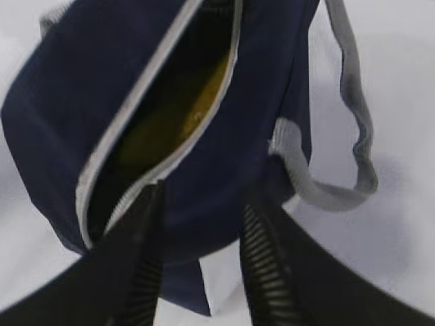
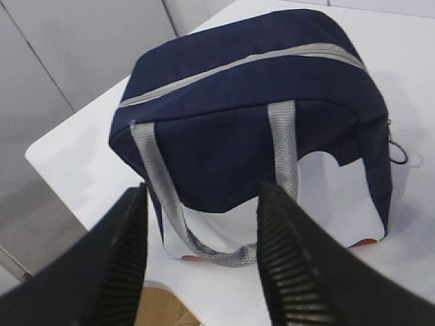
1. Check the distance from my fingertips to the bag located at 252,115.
about 7.3 inches
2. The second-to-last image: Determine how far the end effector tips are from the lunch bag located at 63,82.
about 4.5 inches
